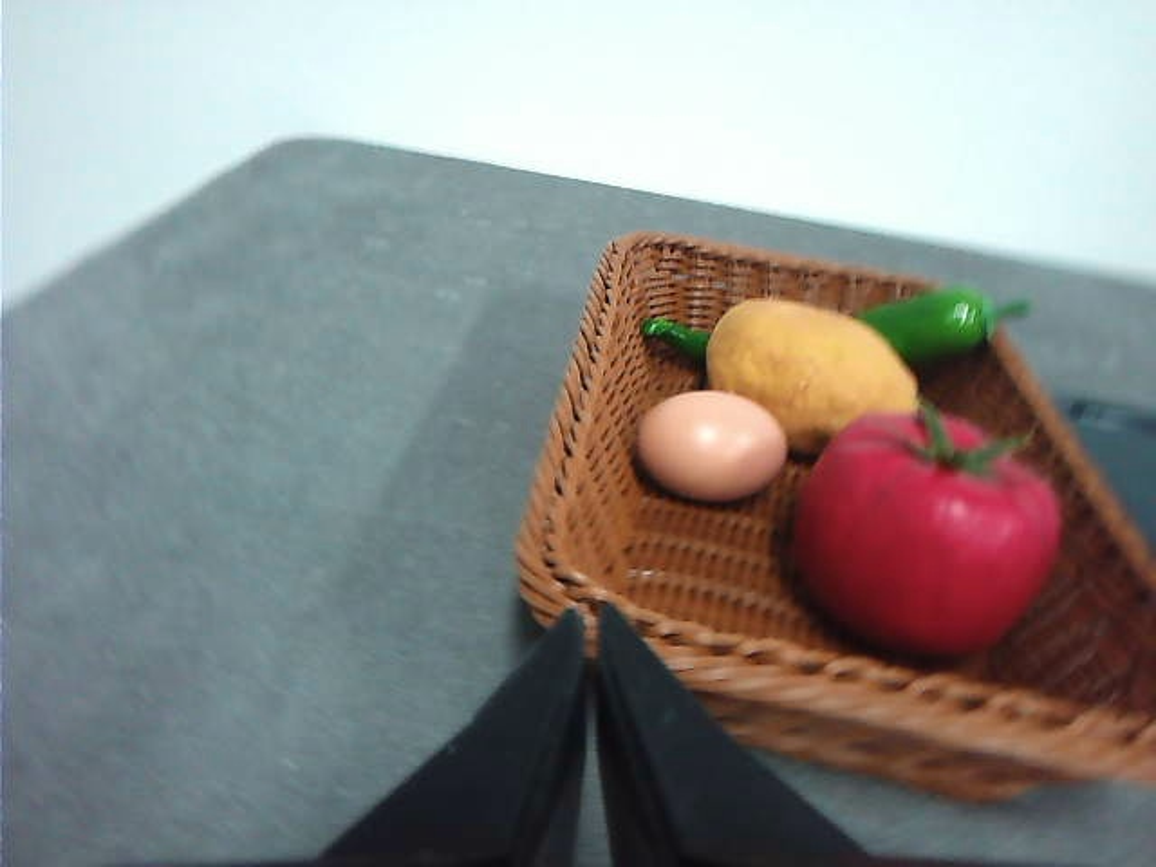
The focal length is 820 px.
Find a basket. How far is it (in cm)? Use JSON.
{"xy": [596, 542], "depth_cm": 27.0}
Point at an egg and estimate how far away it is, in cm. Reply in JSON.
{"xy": [710, 445], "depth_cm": 30.8}
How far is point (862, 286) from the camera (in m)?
0.43
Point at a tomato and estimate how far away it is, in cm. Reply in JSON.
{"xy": [925, 535], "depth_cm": 24.2}
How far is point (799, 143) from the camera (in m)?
0.68
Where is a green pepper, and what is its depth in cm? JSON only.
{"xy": [931, 324], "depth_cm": 38.3}
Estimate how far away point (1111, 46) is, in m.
0.63
